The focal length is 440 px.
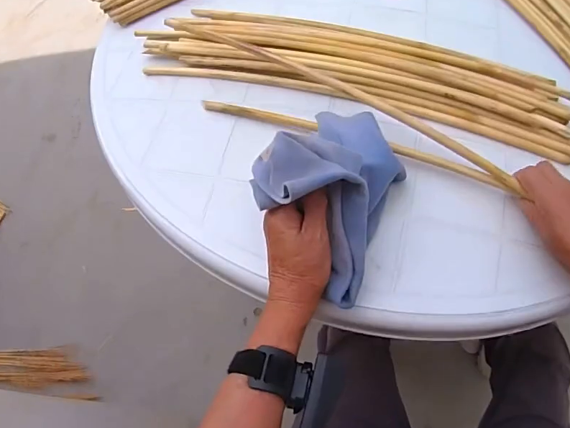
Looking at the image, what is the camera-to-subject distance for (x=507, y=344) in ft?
2.07

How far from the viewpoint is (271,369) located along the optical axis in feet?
1.08

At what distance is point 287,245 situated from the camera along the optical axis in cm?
36.1

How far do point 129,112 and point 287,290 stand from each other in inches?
12.92

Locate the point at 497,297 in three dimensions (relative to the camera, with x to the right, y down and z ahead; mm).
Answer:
(201, 68, 376)

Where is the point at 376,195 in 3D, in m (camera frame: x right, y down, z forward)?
(0.083, -0.018, 0.396)

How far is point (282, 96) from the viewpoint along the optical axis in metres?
0.51

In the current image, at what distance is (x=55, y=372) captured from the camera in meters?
1.14

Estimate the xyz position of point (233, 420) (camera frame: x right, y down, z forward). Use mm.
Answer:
(-35, 151, 299)

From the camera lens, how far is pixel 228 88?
0.52m

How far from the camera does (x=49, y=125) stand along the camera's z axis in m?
1.53

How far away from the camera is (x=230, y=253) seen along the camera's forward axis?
0.45 metres

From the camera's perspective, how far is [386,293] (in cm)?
40.1
